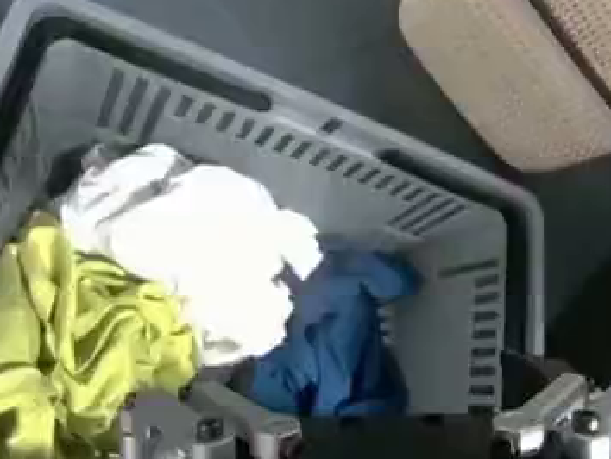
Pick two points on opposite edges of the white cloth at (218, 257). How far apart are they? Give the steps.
Actual span ≈ 19.1 cm
Opposite edges: (114, 162), (285, 318)
Span in pixels = √((285 - 114)² + (318 - 162)²) = 231 px
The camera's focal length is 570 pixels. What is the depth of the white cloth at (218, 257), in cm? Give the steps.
Depth = focal length · actual span / span in pixels = 570 · 19.1 / 231 = 47.1 cm
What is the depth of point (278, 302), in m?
0.51
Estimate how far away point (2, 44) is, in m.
0.34
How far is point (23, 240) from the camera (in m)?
0.40
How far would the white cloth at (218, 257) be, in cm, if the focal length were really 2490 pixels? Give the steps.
Depth = focal length · actual span / span in pixels = 2490 · 19.1 / 231 = 205.9 cm
